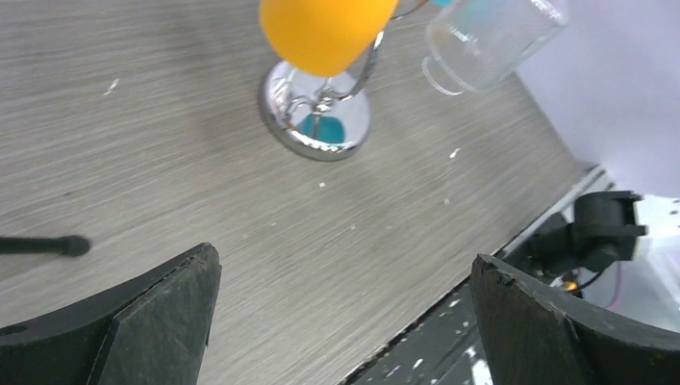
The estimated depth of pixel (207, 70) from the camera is 0.49 m.
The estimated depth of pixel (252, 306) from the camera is 0.40 m.
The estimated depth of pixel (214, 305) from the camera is 0.14 m.
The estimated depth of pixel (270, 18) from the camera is 0.30 m.
